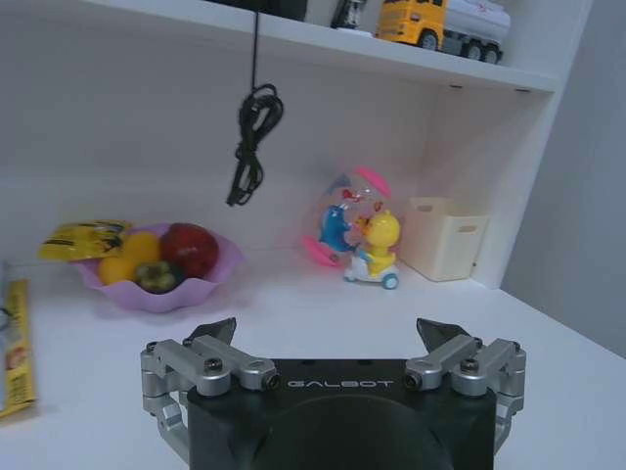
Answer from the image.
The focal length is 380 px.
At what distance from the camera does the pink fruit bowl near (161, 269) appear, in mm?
roughly 469mm
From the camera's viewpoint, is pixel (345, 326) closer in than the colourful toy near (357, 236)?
yep
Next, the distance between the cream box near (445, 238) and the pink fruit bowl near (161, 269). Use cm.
roughly 44.3cm
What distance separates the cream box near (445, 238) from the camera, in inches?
roughly 25.1in
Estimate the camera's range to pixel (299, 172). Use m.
roughly 0.693m
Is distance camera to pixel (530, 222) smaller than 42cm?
nope
